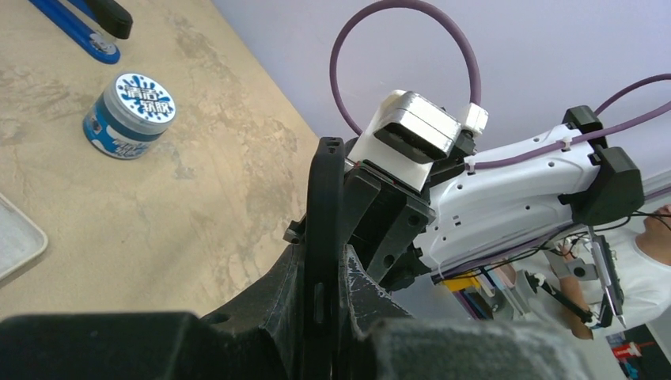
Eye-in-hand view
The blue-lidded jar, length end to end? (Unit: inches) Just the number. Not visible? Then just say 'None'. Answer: 3.6
